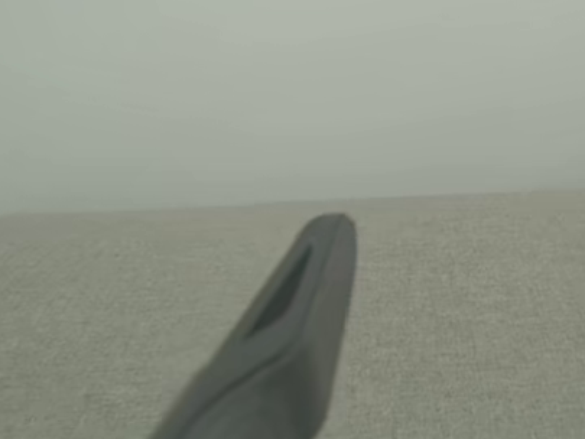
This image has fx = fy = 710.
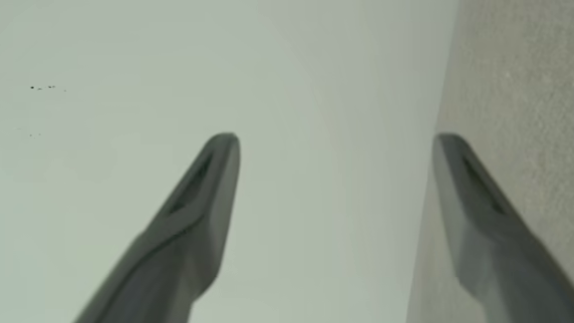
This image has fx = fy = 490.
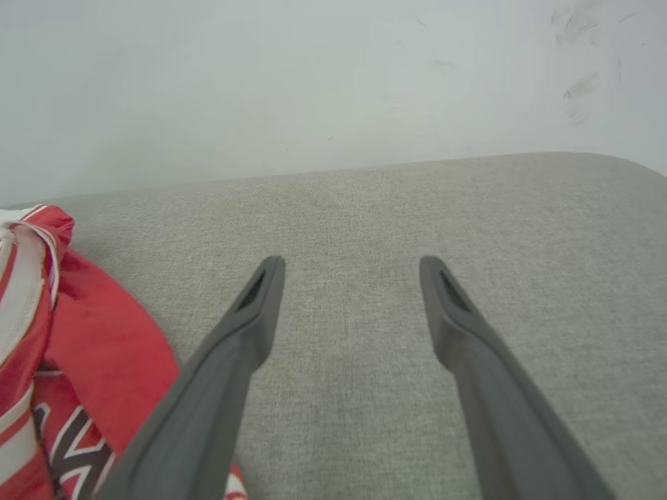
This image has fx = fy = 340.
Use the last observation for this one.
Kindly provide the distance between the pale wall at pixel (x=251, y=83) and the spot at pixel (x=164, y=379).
Estimated: 43.5 cm.
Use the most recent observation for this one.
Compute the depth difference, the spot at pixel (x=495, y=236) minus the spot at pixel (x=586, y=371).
Looks like 8.3 cm.
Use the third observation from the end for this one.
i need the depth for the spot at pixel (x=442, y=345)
The depth is 32.4 cm.
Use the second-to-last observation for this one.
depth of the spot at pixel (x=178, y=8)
I'd estimate 60.4 cm.
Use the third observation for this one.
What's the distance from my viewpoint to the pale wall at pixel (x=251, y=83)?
It's 47.3 cm away.
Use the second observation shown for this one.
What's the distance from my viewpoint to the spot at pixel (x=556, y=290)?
Its depth is about 6.8 cm.
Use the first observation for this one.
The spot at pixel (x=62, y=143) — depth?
That's 68.7 cm.
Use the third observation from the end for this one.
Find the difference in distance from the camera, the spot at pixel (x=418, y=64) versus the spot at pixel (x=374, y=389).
30.5 cm farther.
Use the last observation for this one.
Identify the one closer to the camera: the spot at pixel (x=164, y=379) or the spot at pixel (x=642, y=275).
the spot at pixel (x=164, y=379)
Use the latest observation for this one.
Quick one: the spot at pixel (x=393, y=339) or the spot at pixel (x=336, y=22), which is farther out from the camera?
The farther one is the spot at pixel (x=336, y=22).
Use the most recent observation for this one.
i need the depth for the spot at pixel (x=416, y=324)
Depth: 17.6 cm.
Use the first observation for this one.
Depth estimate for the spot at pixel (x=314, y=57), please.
About 62.3 cm.
